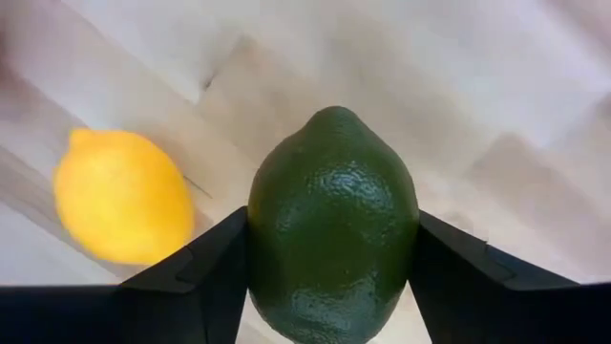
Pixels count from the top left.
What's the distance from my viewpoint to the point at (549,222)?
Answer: approximately 15.2 cm
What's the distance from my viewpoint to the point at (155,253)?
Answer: approximately 13.6 cm
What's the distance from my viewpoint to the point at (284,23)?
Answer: approximately 14.0 cm
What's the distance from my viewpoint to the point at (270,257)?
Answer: approximately 8.5 cm
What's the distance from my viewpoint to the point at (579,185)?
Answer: approximately 14.6 cm
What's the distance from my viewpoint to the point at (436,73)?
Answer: approximately 13.9 cm
